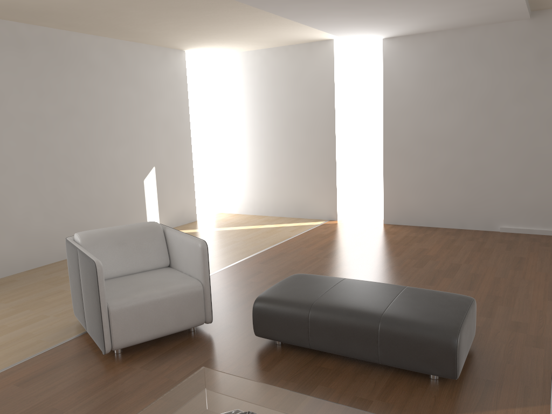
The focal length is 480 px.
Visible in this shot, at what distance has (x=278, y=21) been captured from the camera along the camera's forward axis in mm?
5438

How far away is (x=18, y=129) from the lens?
500 centimetres

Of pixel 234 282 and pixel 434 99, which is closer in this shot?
pixel 234 282

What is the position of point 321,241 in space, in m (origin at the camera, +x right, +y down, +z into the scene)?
(0.56, 0.42, 5.90)

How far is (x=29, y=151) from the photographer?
16.8 ft

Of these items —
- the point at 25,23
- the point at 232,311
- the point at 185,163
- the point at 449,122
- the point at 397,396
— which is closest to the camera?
the point at 397,396

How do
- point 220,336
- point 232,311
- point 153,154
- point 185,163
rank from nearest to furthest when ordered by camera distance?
point 220,336, point 232,311, point 153,154, point 185,163

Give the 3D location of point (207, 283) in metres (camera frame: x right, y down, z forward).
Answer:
(-0.48, 0.54, 3.33)

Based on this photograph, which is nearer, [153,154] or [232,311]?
[232,311]

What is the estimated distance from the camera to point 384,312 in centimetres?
274

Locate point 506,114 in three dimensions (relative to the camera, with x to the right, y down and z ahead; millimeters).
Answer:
(2781, -1113, 5755)

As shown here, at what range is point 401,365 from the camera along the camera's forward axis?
265cm

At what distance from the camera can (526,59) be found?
5557mm

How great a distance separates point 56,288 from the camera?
452 centimetres

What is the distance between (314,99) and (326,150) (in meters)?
0.76

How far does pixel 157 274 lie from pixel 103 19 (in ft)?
9.76

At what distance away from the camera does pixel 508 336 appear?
314cm

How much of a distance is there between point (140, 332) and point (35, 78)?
3.45 m

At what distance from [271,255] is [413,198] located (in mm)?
2319

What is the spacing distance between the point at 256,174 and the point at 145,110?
6.69ft

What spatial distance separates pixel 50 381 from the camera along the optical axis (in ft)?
9.21

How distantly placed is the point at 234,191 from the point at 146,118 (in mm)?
2025

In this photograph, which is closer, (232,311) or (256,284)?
(232,311)
